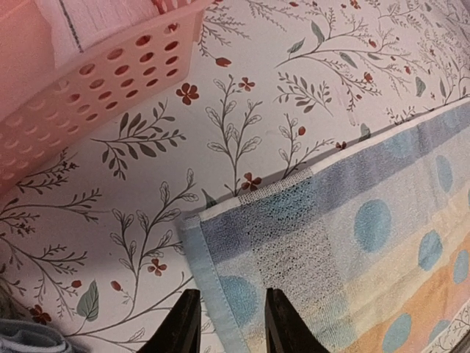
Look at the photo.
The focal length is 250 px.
The separation between the fingertips and the basket seen at 144,59 measures 12.5 cm.
